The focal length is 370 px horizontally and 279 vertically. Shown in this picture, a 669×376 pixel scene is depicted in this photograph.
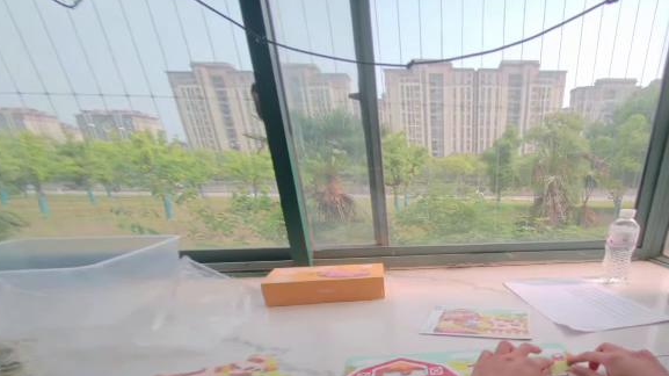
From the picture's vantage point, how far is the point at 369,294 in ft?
2.36

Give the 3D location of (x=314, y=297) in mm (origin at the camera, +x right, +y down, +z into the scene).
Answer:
(-48, 272, 717)

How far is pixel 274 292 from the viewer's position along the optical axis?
72.7 centimetres

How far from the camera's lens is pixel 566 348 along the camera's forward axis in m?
0.41

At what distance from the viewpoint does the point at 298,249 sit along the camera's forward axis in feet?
3.11

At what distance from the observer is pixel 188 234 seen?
6.02 m

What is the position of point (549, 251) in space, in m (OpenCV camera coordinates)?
(0.610, 0.219, 0.951)

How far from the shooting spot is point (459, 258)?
0.97 m

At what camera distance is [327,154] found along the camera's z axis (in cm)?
786.1

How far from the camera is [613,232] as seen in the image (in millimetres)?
679

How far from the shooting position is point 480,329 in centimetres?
50.6
